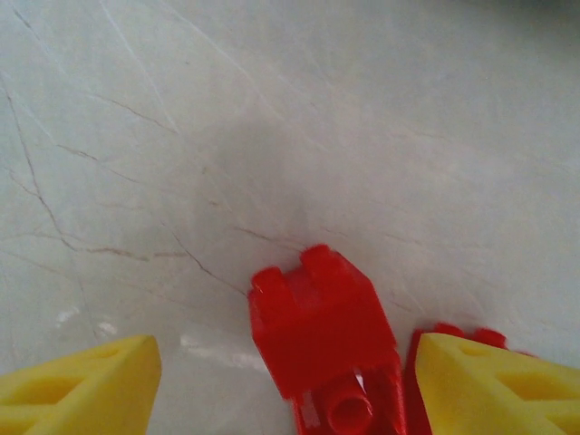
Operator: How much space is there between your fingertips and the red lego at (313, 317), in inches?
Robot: 0.6 in
